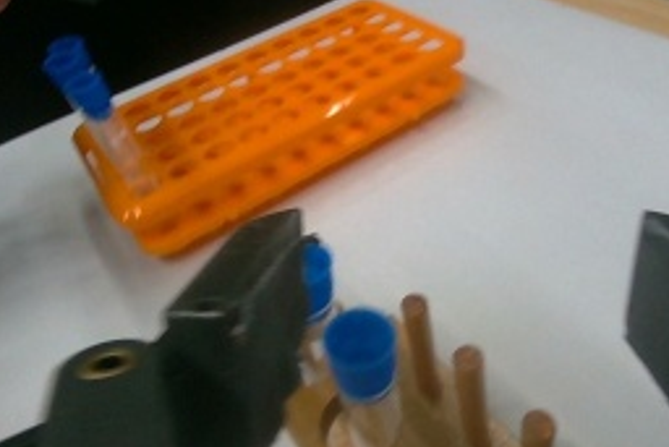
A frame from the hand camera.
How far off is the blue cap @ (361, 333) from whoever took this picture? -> Depth: 0.127 meters.
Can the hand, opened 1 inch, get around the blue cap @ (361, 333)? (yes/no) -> yes
